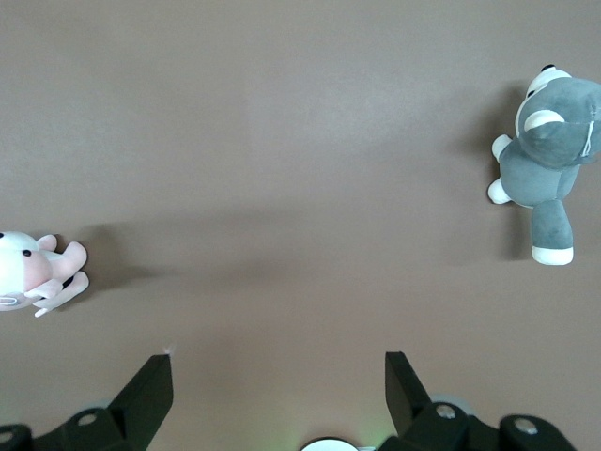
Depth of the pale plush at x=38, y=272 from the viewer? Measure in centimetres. About 52.2 centimeters.
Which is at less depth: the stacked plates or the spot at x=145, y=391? I can't find the stacked plates in this picture.
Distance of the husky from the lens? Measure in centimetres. About 48.3 centimeters.
